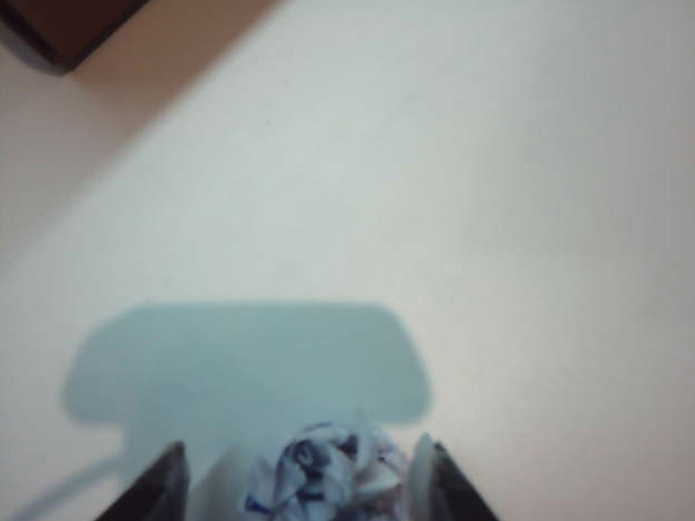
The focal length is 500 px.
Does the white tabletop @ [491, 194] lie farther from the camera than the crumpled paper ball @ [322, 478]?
yes

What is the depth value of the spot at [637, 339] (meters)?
Somewhere near 0.116 m.

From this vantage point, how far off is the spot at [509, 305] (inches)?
That's 4.7 in.

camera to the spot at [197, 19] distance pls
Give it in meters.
Approximately 0.144 m.

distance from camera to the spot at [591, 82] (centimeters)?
Close to 13.2 cm.

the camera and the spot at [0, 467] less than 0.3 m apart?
yes

